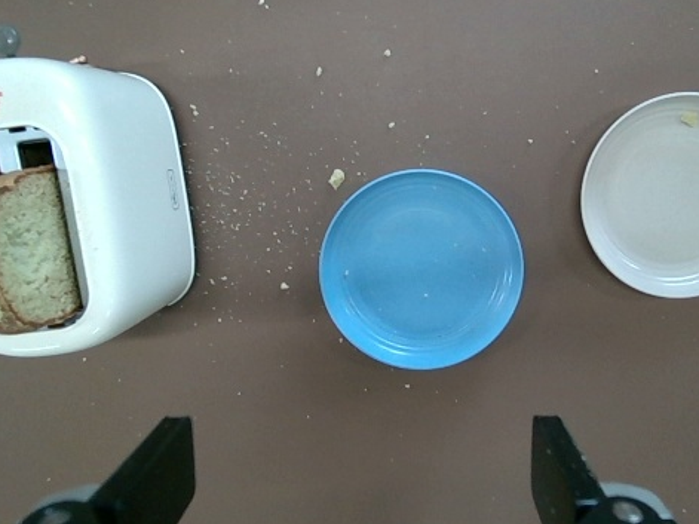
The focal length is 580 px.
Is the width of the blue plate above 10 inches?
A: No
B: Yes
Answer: A
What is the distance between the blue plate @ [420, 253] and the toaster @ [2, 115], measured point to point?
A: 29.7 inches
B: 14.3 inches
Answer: B
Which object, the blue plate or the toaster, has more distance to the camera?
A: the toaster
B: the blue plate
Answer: B
